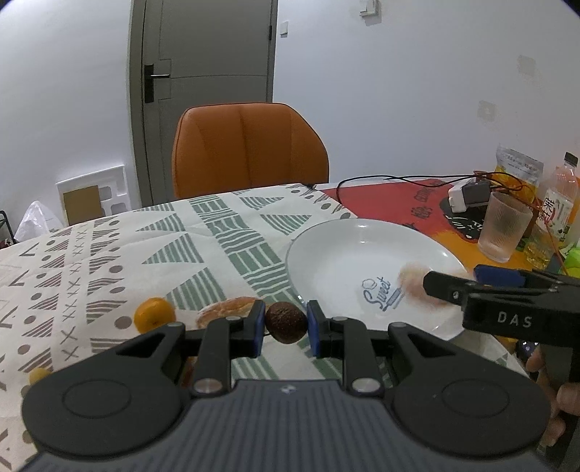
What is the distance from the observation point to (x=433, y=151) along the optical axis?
749 millimetres

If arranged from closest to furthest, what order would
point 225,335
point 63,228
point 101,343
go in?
point 225,335 → point 101,343 → point 63,228

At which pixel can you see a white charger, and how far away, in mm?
(468,196), 475 mm

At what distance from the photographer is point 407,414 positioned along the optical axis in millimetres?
46

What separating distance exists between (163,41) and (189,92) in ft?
1.214

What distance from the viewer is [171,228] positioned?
1.188ft

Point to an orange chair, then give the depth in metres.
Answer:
(250,149), 0.746 metres

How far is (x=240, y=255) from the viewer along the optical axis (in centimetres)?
32.5

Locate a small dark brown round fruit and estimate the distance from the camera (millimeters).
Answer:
[285, 321], 125 millimeters

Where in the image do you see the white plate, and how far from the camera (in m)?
(344, 247), 0.323 m

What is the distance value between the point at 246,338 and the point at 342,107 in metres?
1.187

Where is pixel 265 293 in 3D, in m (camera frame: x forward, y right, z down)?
(0.272, -0.023, 0.052)

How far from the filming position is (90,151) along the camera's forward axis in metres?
1.174

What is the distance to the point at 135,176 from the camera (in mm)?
1386

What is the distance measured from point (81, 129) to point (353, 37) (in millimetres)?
1467

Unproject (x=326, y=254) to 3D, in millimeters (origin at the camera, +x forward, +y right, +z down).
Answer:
(307, 44, 14)

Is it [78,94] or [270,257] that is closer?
[270,257]

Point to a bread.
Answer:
(228, 309)

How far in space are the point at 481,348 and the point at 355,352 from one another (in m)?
0.226

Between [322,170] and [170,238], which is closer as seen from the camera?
[170,238]

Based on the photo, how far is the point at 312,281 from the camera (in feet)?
0.876

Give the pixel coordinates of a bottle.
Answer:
(560, 196)

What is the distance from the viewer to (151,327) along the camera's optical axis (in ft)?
0.635
